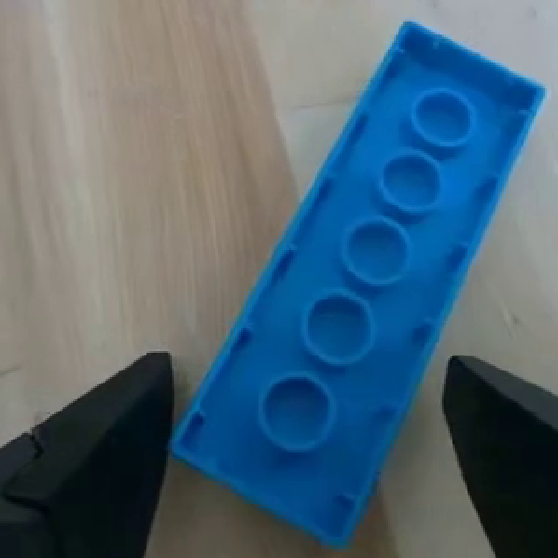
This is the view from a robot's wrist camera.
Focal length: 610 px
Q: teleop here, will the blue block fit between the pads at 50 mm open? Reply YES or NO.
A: YES
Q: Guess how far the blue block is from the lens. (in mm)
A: Approximately 91 mm
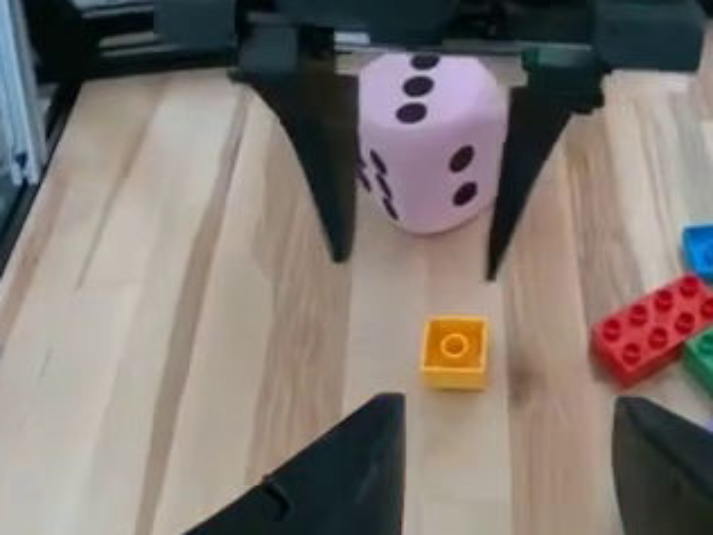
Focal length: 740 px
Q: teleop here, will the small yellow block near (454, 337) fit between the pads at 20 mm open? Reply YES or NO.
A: NO
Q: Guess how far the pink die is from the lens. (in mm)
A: Approximately 393 mm
